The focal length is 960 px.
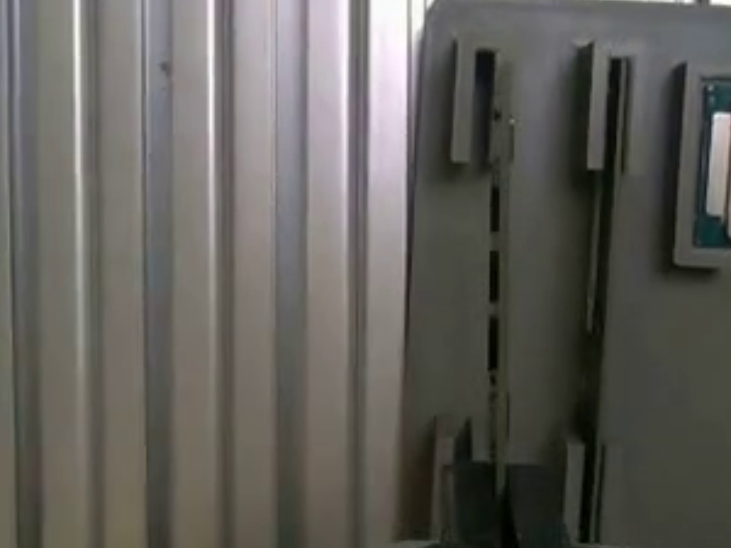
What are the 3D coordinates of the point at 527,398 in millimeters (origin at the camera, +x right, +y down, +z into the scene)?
(48, 36, 282)

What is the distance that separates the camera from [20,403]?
299 mm

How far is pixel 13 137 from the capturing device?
0.961ft

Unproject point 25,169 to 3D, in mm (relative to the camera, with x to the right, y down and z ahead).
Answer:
(-103, -32, 294)

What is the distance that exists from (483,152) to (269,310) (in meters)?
0.08

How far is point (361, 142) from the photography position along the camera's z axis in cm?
28.6

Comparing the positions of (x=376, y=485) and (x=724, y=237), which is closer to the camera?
(x=724, y=237)

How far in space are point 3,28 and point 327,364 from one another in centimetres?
14.0

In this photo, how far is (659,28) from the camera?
270 mm

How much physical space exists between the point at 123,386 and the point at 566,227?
0.463ft

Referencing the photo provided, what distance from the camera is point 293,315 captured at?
29.2 centimetres

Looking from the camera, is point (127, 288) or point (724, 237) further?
point (127, 288)

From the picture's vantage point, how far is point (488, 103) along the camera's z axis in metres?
0.27

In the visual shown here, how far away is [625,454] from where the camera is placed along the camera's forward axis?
282 millimetres

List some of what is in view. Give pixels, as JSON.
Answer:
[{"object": "ram", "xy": [495, 259]}]

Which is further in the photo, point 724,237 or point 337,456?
point 337,456

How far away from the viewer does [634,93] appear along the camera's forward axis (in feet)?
0.89

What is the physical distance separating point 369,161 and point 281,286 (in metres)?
0.05
